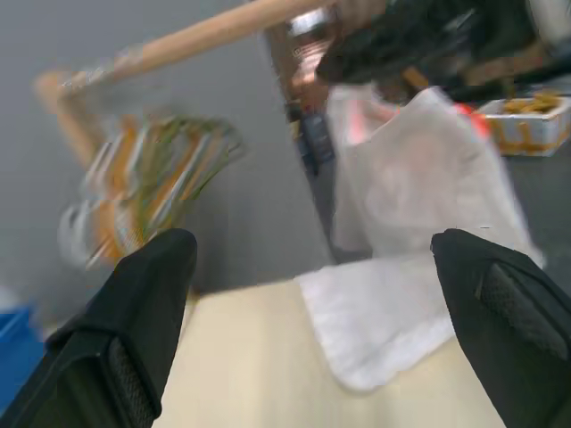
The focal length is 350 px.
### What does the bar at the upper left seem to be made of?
It seems to be made of light-coloured wood.

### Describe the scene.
Two black gripper fingers reach over a pale tabletop, with a white cloth-like piece lying on it and whitish, bag-like material behind. At the upper left, a bundle of orange, white and green strands hangs near a light wooden bar. The blurry background has a grey panel, dark shapes and a white container at the right.

### Any idea how far the point at x=517, y=275 is from the point seen at x=383, y=311? I need it in centimeters.
30.8 cm

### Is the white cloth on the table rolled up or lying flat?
It is lying mostly flat.

### Which object has the greater depth, the point seen at x=383, y=311 or the point at x=517, y=275?
the point seen at x=383, y=311

